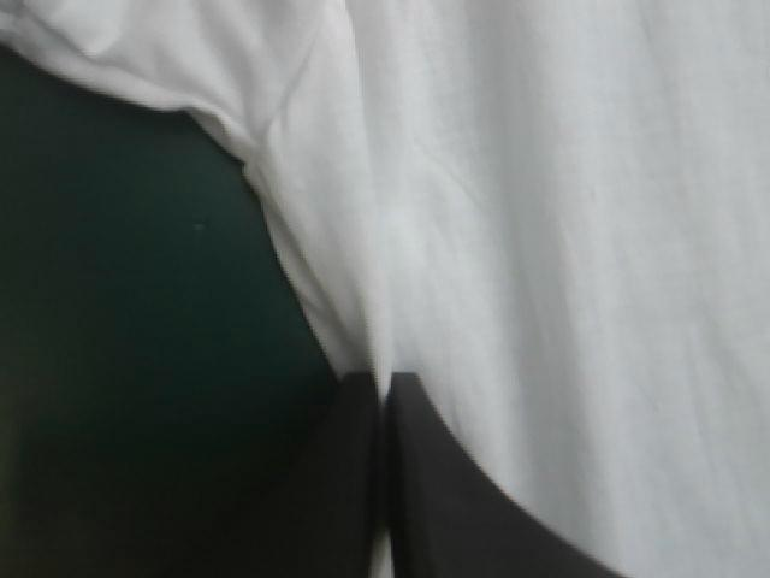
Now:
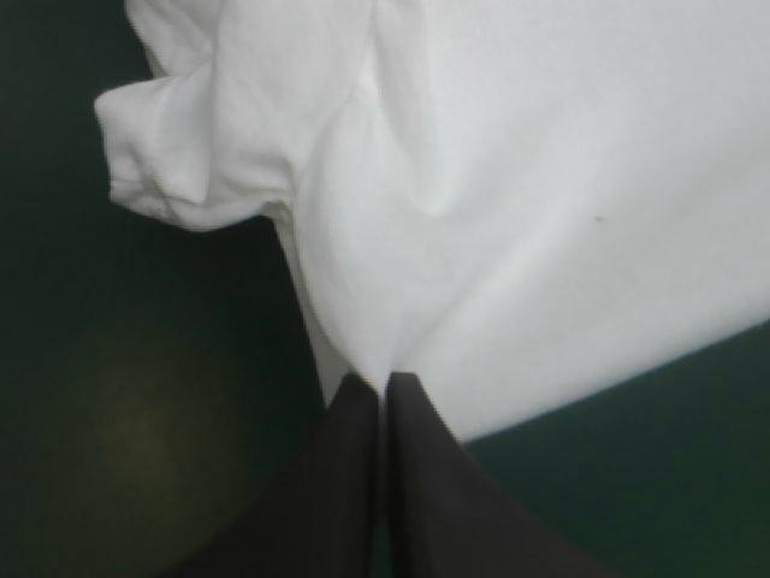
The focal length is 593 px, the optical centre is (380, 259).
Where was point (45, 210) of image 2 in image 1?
out of view
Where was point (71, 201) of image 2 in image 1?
out of view
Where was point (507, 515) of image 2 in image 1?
on the gripper
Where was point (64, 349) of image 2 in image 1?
out of view
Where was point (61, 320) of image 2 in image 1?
out of view
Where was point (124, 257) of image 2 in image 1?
out of view
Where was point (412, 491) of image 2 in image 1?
on the gripper
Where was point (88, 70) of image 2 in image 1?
out of view
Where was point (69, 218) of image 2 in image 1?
out of view
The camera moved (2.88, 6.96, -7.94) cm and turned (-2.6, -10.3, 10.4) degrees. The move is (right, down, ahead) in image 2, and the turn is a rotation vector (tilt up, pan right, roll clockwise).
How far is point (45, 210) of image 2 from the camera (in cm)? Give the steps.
Same point in image 1: out of view, so can't triangulate
Estimated depth ≈ 19.8 cm
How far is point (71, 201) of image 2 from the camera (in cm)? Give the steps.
Same point in image 1: out of view, so can't triangulate
Estimated depth ≈ 19.8 cm
